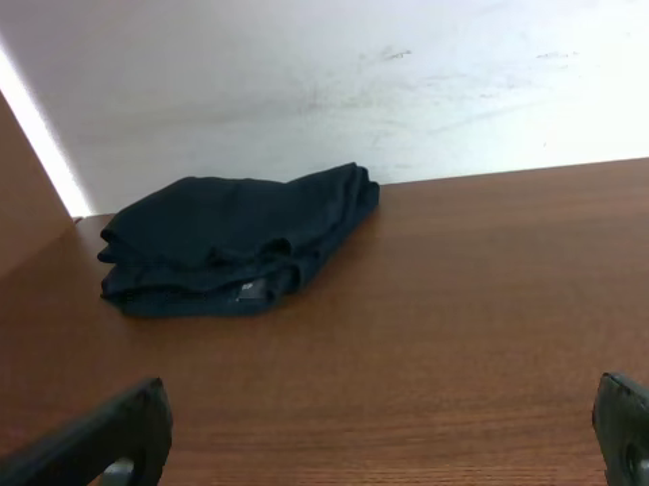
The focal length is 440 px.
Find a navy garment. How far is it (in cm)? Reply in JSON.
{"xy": [223, 242], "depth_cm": 47.6}
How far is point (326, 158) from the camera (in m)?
0.62
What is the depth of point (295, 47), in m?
0.55
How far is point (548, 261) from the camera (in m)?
0.42
